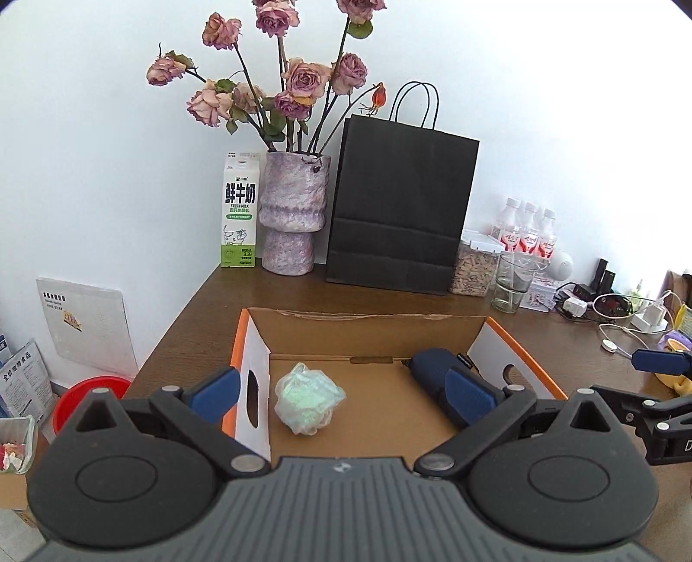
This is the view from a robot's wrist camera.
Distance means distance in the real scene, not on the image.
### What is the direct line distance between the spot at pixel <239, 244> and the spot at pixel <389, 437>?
approximately 18.7in

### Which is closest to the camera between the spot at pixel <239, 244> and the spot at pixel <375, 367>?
the spot at pixel <375, 367>

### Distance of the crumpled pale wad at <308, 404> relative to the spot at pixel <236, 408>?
approximately 2.7in

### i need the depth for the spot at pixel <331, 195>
approximately 25.7in

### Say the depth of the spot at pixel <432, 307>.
approximately 23.8in

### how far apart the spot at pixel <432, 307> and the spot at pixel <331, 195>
approximately 12.1in

